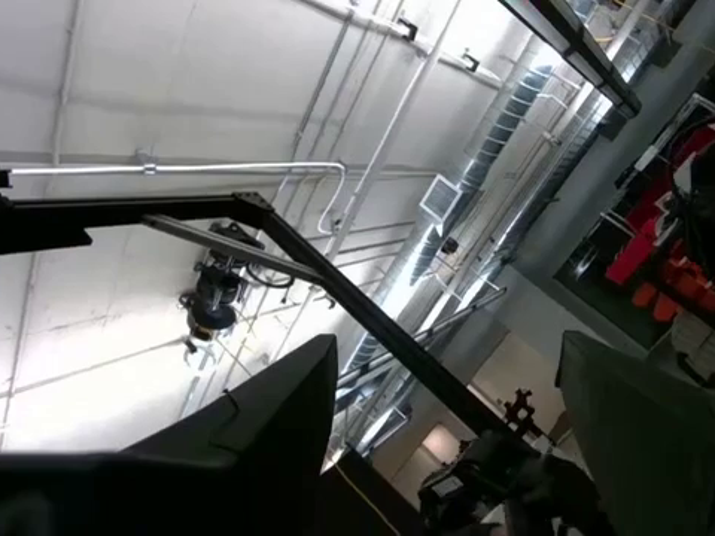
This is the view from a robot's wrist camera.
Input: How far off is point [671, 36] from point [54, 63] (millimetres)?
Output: Roughly 4768 mm.
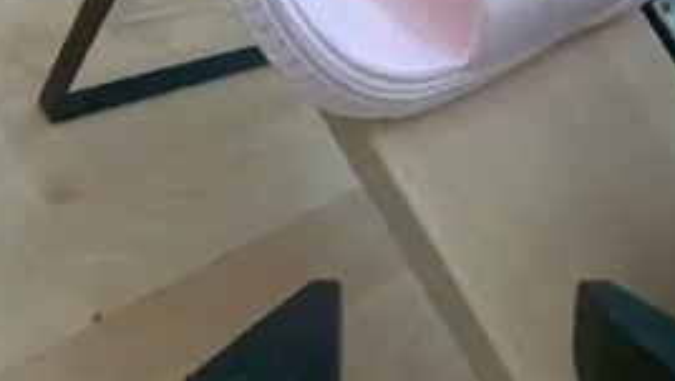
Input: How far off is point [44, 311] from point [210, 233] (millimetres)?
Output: Roughly 78 mm.
